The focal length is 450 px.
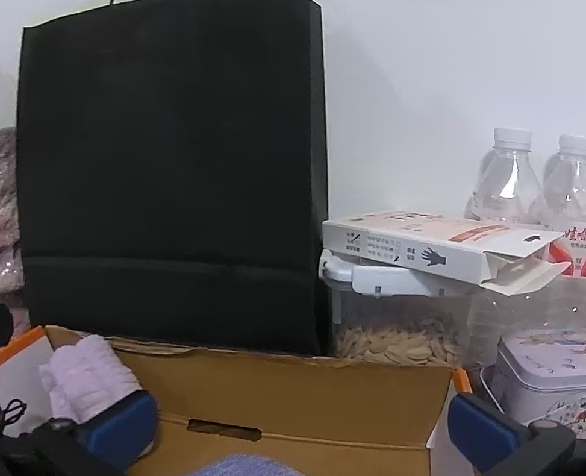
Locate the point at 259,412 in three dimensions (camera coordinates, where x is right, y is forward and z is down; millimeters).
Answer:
(-24, 297, 121)

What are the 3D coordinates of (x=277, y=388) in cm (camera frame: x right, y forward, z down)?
(-1.0, 28.8, 10.1)

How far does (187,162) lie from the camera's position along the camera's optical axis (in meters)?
0.290

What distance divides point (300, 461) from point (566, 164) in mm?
322

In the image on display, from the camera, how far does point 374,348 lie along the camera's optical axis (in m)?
0.304

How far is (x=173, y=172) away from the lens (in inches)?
11.55

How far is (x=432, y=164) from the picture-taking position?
37.4 cm

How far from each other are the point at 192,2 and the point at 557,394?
0.364 meters

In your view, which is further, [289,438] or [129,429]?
[289,438]

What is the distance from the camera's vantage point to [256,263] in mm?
292

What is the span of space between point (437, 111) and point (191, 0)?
220 mm

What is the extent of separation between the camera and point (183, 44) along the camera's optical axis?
274 millimetres

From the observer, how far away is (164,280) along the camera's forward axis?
310mm

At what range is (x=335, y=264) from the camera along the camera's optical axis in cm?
29.8

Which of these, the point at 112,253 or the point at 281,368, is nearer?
the point at 281,368

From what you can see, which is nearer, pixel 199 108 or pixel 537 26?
pixel 199 108

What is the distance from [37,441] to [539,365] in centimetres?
30.4
